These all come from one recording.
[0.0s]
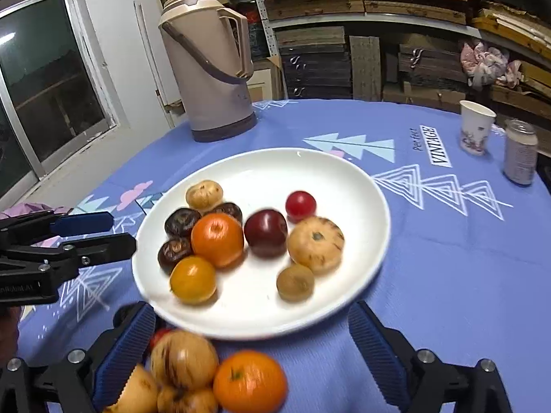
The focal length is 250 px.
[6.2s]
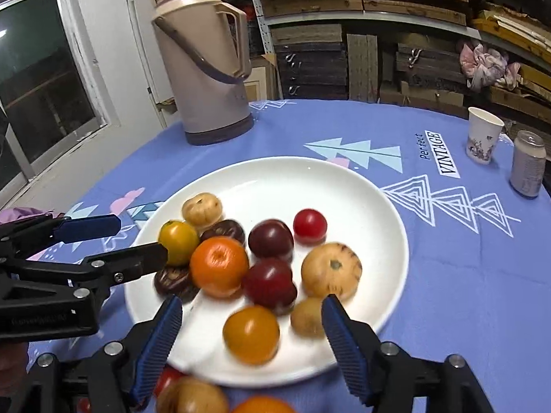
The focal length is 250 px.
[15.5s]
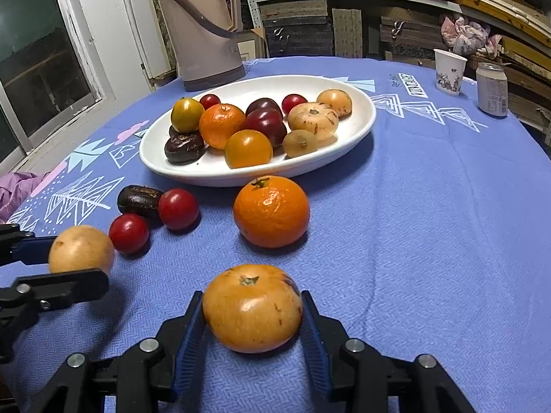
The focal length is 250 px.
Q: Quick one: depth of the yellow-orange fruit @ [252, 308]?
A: Approximately 0.094 m.
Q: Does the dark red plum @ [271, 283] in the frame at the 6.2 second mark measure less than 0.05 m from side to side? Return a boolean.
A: True
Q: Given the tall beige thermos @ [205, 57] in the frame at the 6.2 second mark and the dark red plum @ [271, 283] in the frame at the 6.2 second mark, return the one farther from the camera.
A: The tall beige thermos.
